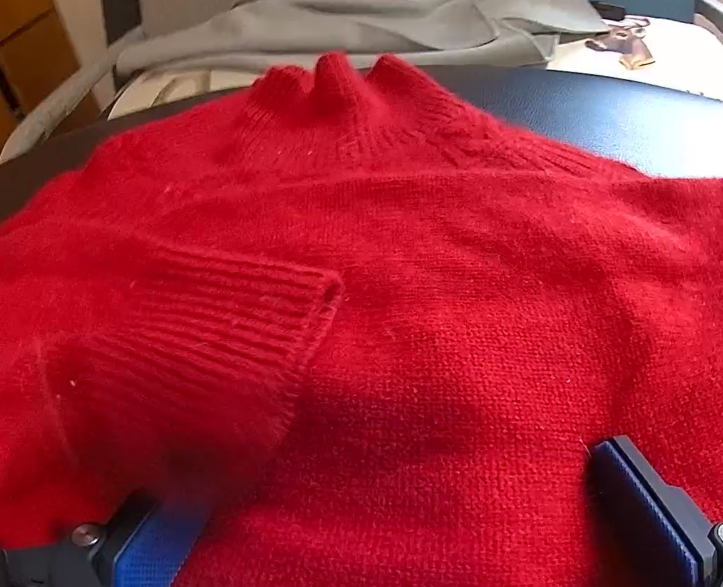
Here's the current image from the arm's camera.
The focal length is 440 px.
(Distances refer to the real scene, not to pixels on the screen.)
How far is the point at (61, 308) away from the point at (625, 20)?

roughly 75.7 centimeters

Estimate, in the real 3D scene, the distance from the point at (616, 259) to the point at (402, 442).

Close to 9.0 centimeters.

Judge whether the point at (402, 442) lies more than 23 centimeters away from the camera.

Nope

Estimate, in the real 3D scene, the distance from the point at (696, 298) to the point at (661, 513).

About 7.4 centimeters apart.

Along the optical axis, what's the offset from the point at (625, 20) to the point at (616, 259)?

Just about -36.2 centimeters.

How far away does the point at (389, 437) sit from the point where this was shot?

10.5 centimeters or so.

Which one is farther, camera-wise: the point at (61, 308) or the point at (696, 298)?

The more distant is the point at (61, 308).

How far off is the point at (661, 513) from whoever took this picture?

Depth: 6.8 centimeters.

